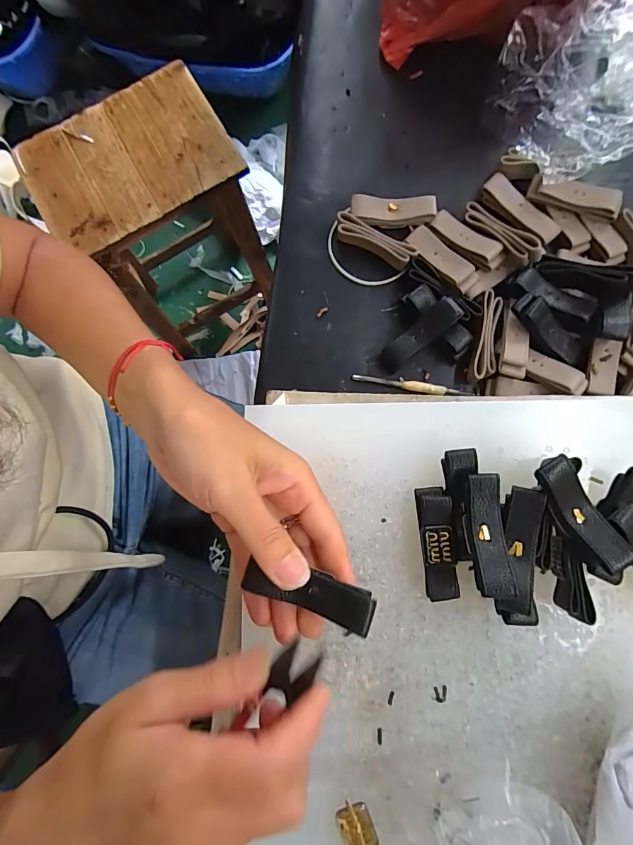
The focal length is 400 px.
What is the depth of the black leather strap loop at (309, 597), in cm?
19.8
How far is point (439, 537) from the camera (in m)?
0.23
